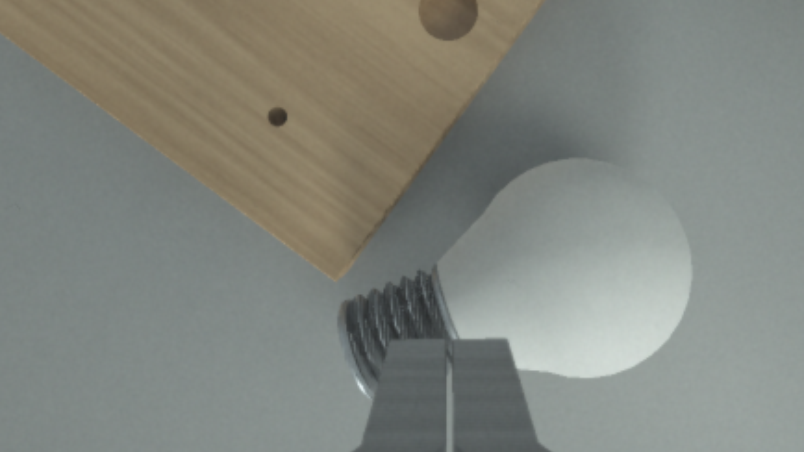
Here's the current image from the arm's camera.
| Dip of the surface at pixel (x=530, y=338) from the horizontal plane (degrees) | 34 |
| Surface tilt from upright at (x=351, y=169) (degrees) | 90 |
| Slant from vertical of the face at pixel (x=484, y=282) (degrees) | 55 |
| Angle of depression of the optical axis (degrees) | 79 |
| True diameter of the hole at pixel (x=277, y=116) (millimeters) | 5 |
